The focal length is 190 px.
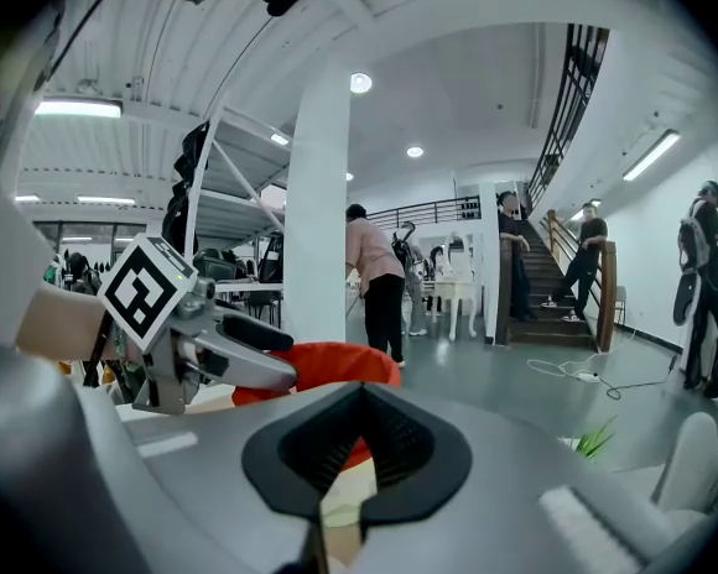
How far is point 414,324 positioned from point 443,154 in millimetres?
5943

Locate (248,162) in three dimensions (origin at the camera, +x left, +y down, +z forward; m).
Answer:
(0.773, -0.867, 1.059)

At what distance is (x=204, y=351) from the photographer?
123 mm

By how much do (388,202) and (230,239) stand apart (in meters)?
6.068

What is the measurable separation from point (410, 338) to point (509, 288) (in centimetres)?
141.6

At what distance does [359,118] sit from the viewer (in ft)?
13.659

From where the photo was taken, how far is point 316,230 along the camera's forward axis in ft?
2.936

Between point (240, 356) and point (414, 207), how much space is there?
22.966 feet

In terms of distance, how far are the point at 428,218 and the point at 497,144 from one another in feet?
11.035

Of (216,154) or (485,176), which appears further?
(485,176)

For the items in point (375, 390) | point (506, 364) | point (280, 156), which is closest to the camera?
point (375, 390)

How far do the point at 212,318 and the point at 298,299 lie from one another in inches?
28.86

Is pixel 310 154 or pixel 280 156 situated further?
pixel 280 156

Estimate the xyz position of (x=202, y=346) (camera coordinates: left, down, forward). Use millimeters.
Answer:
(126, 47, 121)

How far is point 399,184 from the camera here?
6.336 meters

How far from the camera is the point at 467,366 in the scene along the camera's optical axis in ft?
5.004

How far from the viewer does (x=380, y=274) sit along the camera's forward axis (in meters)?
1.262

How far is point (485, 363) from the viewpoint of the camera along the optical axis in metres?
1.529

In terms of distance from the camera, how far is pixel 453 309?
7.286 feet

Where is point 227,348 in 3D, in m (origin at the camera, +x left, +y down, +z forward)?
(0.111, 0.051, 0.134)

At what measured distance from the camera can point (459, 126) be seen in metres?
4.001

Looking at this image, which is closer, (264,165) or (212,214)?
(212,214)

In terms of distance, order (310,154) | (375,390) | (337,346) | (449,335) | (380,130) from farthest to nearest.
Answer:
(380,130) → (449,335) → (310,154) → (337,346) → (375,390)
